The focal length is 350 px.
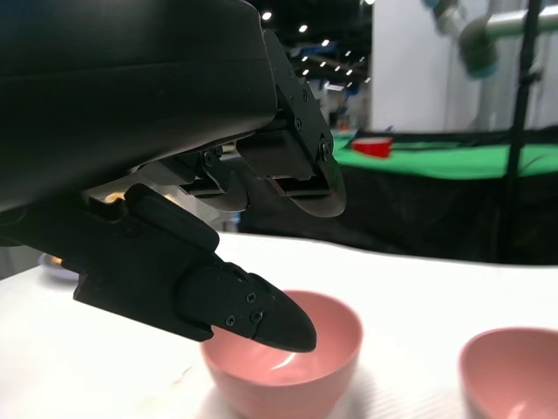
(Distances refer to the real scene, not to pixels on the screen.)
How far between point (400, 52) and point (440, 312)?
211.3cm

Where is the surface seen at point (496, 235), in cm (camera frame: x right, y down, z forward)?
(46.9, 5.7, 75.6)

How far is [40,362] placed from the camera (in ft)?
1.000

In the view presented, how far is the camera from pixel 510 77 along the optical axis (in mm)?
1646

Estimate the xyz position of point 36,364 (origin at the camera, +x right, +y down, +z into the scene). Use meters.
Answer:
(-0.219, 0.137, 0.303)

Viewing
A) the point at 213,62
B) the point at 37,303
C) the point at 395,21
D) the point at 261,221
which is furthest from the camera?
the point at 395,21

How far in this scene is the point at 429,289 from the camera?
417 millimetres

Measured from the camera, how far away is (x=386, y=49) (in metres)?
2.126

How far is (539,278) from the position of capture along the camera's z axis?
42.4 cm

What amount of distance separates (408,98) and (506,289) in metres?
1.994

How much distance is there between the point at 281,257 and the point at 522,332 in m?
0.345

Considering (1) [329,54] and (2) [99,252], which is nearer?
(2) [99,252]

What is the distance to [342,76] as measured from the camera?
4152 millimetres

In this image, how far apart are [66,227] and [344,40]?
15.023 feet

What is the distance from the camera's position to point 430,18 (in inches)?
79.24

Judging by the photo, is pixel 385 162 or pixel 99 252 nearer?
pixel 99 252

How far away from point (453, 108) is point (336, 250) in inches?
76.38

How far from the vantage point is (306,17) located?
4.228 m

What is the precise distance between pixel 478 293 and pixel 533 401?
18.5 centimetres

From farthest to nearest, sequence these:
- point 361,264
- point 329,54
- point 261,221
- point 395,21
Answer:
1. point 329,54
2. point 395,21
3. point 261,221
4. point 361,264

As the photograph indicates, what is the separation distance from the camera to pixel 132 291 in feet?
0.295

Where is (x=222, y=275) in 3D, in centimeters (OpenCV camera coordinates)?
(-1.9, 2.1, 10.8)

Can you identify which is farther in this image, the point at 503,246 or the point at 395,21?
the point at 395,21
